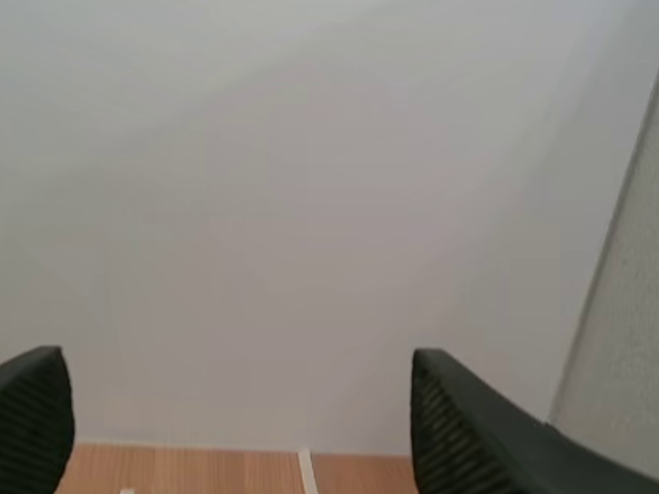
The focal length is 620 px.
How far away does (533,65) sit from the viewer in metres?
0.540

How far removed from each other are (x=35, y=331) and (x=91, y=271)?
0.075m

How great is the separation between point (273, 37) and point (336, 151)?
0.110 meters

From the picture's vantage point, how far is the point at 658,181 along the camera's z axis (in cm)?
56.0

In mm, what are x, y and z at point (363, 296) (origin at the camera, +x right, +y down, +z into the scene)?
(31, 46, 583)

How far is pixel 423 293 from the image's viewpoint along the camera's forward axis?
594mm

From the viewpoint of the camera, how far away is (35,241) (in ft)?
1.654

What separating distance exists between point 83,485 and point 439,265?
37.1 cm

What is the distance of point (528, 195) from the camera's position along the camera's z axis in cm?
58.3

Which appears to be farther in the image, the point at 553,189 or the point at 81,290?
the point at 553,189

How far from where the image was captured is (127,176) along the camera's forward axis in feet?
1.643

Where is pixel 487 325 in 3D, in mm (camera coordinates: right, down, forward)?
(156, 77, 621)

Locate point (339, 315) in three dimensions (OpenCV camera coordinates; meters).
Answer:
(0.009, 0.064, 0.584)

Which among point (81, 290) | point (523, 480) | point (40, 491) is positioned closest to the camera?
point (523, 480)

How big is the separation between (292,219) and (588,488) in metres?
0.482

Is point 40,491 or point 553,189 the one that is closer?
point 40,491

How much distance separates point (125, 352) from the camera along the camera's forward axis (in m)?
0.555

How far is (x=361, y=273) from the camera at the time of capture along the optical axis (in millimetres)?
574

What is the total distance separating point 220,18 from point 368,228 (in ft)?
0.728

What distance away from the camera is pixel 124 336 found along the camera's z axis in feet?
1.804

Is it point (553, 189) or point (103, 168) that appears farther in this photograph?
point (553, 189)

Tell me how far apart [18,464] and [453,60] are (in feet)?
1.626

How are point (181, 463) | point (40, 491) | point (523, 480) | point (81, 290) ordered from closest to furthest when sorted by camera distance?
point (523, 480) → point (40, 491) → point (81, 290) → point (181, 463)
